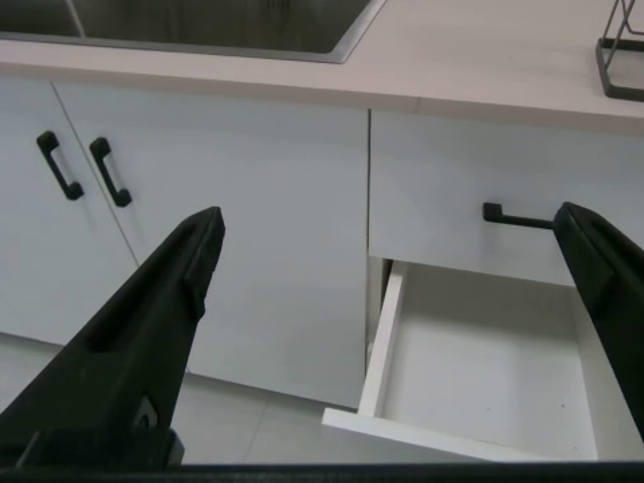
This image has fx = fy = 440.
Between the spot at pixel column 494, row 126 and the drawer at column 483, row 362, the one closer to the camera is the spot at pixel column 494, row 126.
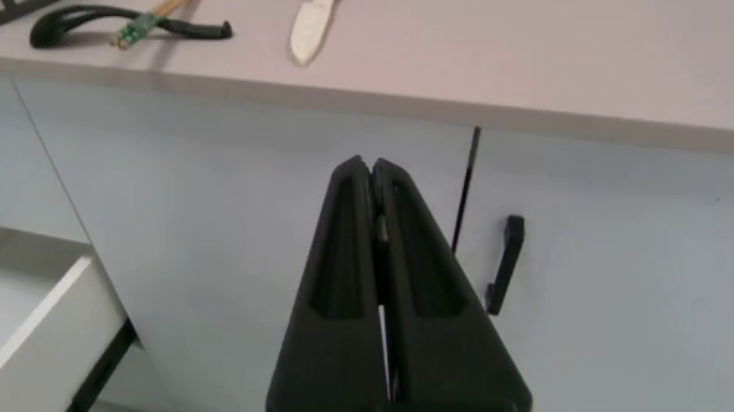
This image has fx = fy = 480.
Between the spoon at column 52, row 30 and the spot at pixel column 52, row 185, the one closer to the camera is the spoon at column 52, row 30.
